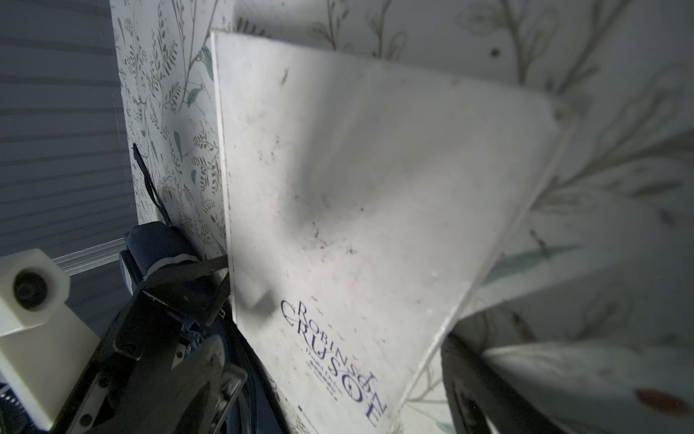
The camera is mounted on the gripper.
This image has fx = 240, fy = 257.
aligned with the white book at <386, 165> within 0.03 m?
no
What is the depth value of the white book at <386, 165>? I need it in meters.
0.080 m
